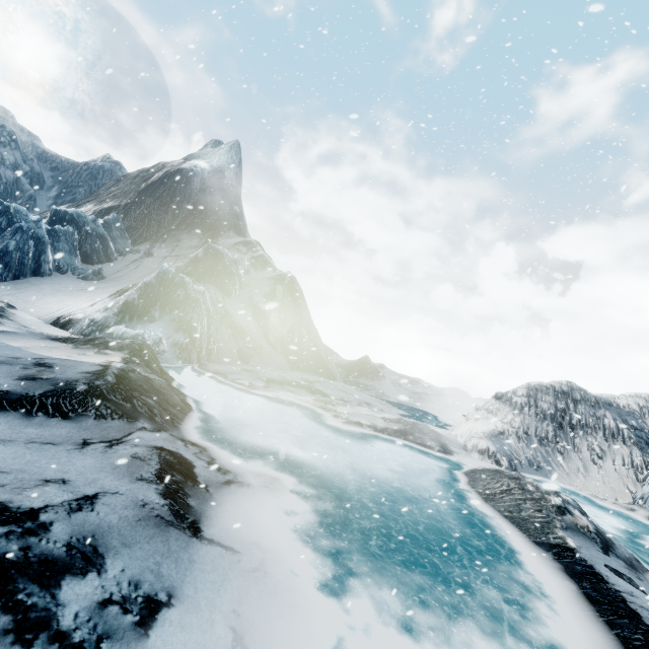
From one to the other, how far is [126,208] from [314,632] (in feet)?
153

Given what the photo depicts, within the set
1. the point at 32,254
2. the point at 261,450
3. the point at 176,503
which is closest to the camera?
the point at 176,503

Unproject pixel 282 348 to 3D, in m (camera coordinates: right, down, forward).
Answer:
(-4.04, 2.29, 31.14)

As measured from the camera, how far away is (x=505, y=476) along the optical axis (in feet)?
34.9

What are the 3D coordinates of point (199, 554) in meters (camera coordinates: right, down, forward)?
(-1.66, 3.04, 4.29)

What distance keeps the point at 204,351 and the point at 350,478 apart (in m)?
16.5

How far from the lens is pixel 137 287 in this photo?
22188mm

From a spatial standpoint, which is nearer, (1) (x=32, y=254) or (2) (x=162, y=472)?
(2) (x=162, y=472)

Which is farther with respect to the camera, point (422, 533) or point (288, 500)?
point (422, 533)

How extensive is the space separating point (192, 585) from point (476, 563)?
18.5 feet

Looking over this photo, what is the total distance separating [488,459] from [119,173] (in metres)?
83.4

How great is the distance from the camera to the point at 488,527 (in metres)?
8.23

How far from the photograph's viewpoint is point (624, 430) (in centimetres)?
1758

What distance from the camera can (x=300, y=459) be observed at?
9.67 meters

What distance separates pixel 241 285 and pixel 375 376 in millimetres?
22915

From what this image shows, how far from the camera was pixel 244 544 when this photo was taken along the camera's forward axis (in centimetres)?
484

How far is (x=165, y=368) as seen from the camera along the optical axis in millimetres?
17750

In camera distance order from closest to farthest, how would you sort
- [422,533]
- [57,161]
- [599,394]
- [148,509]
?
[148,509]
[422,533]
[599,394]
[57,161]

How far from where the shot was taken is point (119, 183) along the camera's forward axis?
45156mm

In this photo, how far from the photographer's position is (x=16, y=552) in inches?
127

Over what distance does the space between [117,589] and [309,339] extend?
31.9 m

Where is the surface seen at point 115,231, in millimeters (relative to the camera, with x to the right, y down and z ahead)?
(-23292, -10321, 36094)

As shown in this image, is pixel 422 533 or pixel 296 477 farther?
pixel 296 477
